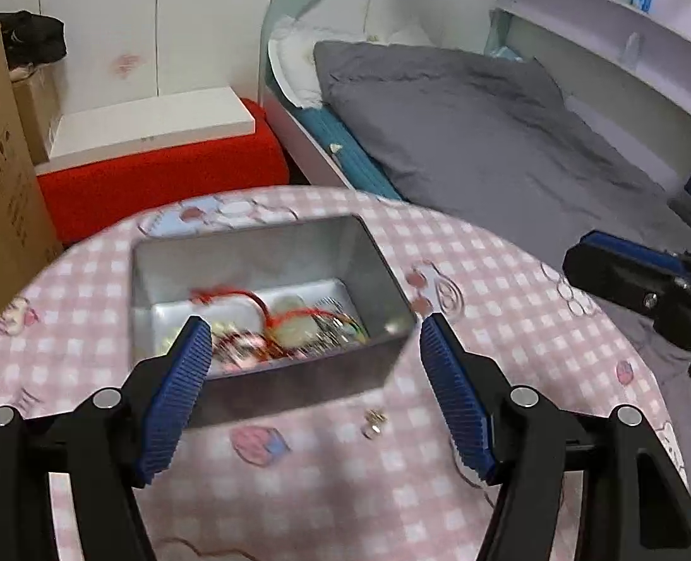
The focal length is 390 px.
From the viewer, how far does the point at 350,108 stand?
994mm

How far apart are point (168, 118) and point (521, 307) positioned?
3.655 ft

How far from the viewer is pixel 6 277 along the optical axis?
596mm

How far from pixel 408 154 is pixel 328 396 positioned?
0.749 metres

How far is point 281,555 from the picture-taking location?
16.6 centimetres

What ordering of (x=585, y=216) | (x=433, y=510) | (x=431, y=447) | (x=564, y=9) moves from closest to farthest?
1. (x=433, y=510)
2. (x=431, y=447)
3. (x=585, y=216)
4. (x=564, y=9)

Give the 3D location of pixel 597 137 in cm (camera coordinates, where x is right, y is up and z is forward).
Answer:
(97.5, 49.8, 119.1)

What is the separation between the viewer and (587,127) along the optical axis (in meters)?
1.240

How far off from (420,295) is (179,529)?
0.235m

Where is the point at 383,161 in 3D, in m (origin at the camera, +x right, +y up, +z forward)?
(0.092, 0.281, 0.895)

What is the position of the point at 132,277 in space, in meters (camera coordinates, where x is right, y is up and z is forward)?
(-0.112, -0.001, 0.185)

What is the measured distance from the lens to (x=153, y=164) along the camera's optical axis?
959 millimetres

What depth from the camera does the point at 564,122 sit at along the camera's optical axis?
116.5 centimetres

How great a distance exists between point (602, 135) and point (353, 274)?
5.298 feet

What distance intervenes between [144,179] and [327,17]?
87.7cm

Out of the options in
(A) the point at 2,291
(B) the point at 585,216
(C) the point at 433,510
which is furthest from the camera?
(B) the point at 585,216

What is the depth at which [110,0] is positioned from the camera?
802 mm

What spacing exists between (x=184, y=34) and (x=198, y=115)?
1.019ft

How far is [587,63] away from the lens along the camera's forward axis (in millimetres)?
1246

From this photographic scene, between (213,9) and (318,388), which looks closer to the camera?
(318,388)

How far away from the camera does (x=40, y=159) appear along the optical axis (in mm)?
791

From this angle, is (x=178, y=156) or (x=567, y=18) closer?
(x=178, y=156)

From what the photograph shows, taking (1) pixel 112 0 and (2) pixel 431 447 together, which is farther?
(1) pixel 112 0
